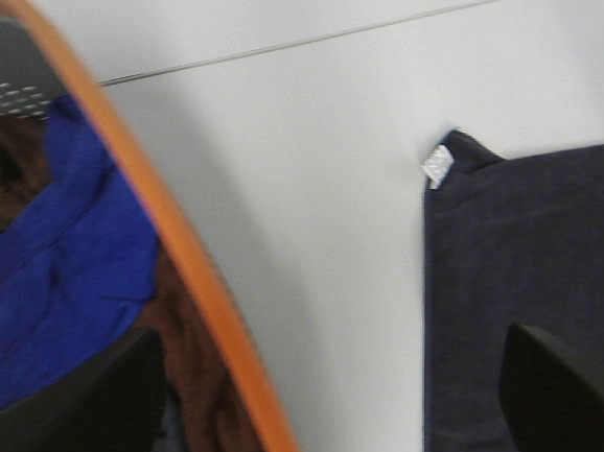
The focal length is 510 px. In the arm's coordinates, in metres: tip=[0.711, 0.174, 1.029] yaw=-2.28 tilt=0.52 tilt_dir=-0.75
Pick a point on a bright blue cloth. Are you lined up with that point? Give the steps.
Bright blue cloth: at (77, 253)
Going straight down, the gripper lands at: (313, 323)
Error right in the image ~ -0.166 m
Error up in the image ~ 0.047 m
Image right, in the arm's axes = (cos(yaw), sin(yaw)) = (cos(-2.28), sin(-2.28)) = (-0.651, -0.759)
Image up, in the arm's axes = (-sin(yaw), cos(yaw)) = (0.759, -0.651)
Move = error right * image right + error up * image up = -0.166 * (-0.651, -0.759) + 0.047 * (0.759, -0.651) = (0.144, 0.095) m
Goal = tip + move = (0.711, 0.174) + (0.144, 0.095) = (0.855, 0.269) m
Distance to move = sqrt(0.144**2 + 0.095**2) = 0.173 m
Lined up (within 0.02 m)? 0.173 >= 0.02, so no
